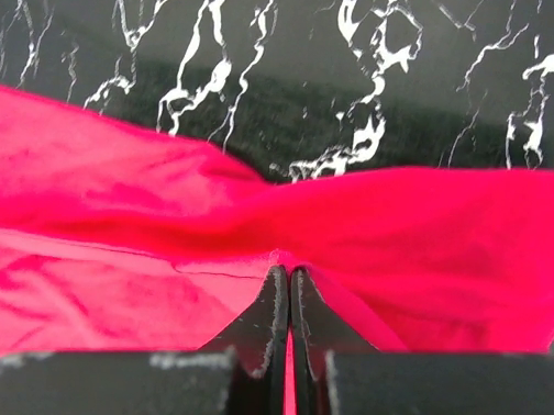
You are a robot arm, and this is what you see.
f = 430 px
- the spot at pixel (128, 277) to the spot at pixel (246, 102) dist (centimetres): 14.9
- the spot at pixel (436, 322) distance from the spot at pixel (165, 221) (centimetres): 17.9
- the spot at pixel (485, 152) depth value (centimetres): 23.8
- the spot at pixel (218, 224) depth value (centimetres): 27.2
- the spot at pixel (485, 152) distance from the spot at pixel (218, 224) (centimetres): 16.4
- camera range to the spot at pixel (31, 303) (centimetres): 33.0
